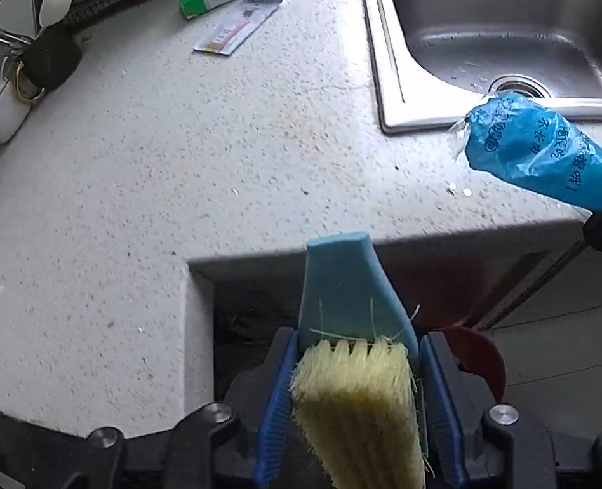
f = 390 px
Am I right that pixel <475, 347> is closer to the camera than pixel <585, 79>, or not?
Options: Yes | No
Answer: No
Camera-to-pixel <136, 219> range?
Options: 0.29 m | 0.15 m
Answer: 0.29 m
Determine whether pixel <180, 113> is positioned at a distance of less than 0.6 m from the camera.
Options: No | Yes
Answer: Yes
